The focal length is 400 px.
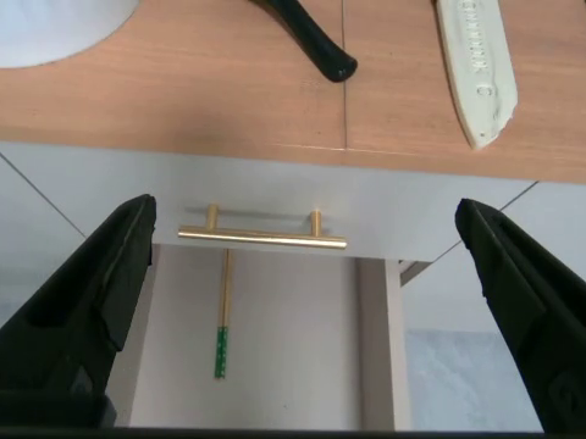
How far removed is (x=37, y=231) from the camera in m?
0.416

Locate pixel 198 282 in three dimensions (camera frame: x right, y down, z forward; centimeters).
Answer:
(-14.8, 9.7, 61.6)

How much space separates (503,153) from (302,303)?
0.407m

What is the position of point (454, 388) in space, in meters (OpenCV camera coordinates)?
(0.373, 0.392, 0.937)

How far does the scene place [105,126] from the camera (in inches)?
9.83

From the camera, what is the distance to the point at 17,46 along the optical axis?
0.770ft

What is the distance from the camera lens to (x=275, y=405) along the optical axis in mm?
564

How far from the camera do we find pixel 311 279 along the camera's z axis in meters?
0.633

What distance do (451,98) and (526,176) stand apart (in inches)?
3.02

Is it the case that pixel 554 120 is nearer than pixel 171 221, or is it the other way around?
pixel 554 120

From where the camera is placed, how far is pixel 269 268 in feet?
2.080

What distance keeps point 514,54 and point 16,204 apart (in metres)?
0.447

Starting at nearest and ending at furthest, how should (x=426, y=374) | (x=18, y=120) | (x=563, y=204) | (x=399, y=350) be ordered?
(x=18, y=120), (x=563, y=204), (x=399, y=350), (x=426, y=374)

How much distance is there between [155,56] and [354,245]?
280 millimetres

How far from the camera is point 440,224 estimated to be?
402 millimetres

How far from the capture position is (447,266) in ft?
1.717

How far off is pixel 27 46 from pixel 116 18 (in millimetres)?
58

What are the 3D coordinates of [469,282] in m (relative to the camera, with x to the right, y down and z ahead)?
(0.255, 0.091, 0.589)

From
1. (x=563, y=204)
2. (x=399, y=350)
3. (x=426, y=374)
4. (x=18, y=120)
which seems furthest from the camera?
(x=426, y=374)

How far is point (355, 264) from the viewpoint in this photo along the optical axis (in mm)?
649

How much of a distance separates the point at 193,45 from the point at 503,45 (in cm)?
23.2

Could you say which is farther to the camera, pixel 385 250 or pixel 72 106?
pixel 385 250

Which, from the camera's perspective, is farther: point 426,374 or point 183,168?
point 426,374
